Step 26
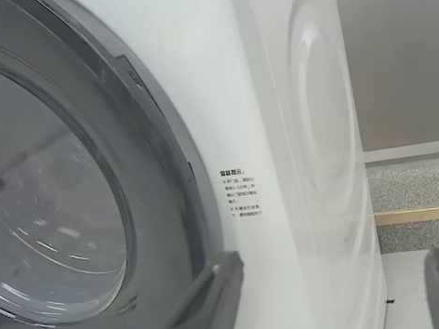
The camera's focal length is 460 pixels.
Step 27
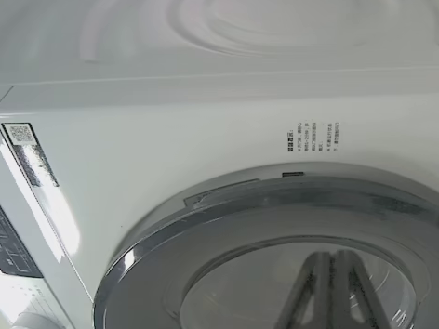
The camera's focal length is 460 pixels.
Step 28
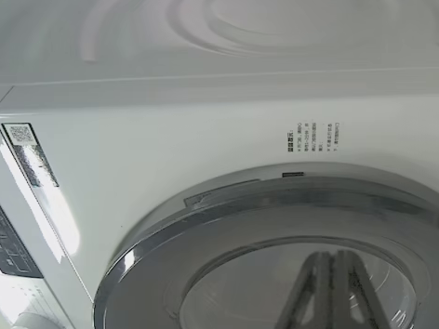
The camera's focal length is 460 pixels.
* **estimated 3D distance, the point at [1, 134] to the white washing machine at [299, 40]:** 0.293m.
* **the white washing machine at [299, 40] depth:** 0.492m.
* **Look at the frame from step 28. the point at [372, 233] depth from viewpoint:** 0.446m.
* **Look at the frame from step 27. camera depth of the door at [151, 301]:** 0.545m.
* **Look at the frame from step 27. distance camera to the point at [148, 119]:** 0.423m.
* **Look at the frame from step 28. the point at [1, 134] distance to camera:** 0.453m.
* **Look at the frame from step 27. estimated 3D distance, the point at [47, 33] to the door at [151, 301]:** 0.327m.
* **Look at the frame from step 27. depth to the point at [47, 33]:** 0.584m.
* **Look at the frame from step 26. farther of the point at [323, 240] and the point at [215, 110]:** The point at [323, 240].
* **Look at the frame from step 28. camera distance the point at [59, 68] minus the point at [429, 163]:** 0.083m.
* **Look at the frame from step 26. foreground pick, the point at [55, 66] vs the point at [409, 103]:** The point at [55, 66].
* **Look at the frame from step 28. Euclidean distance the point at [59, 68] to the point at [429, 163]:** 0.373m.
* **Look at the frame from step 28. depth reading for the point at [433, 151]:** 0.408m.
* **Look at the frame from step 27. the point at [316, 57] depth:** 0.455m.
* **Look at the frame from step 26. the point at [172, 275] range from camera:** 0.467m.
